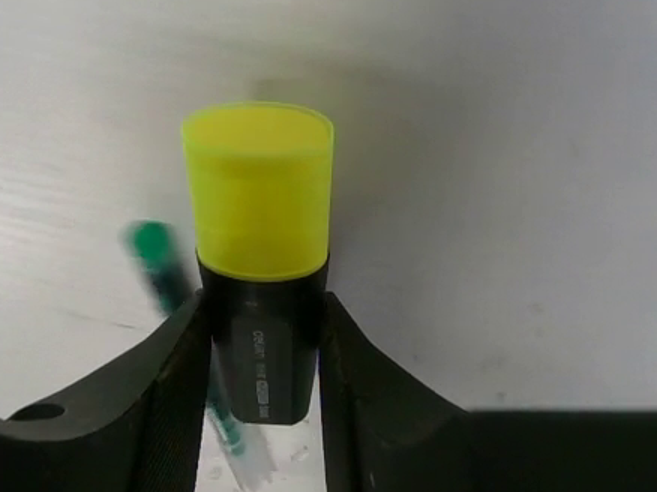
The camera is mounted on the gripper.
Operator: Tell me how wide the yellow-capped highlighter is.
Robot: ~0.025 m
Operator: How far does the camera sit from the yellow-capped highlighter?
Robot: ~0.095 m
